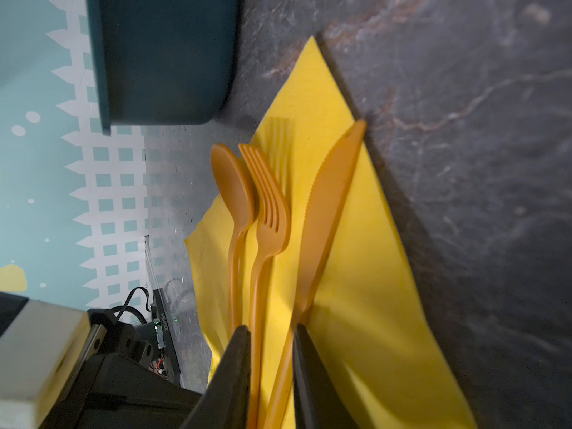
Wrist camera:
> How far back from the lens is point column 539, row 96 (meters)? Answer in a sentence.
Point column 539, row 96 lies at roughly 0.045 m from the camera.
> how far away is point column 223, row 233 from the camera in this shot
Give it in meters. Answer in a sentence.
The camera sees point column 223, row 233 at a depth of 0.163 m.
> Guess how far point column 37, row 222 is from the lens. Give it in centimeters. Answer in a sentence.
Relative to the camera, point column 37, row 222 sits at a depth of 51.0 cm.
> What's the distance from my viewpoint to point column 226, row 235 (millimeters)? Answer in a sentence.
From where the picture was taken, point column 226, row 235 is about 159 mm away.
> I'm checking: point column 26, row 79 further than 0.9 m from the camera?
No
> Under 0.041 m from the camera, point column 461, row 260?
No
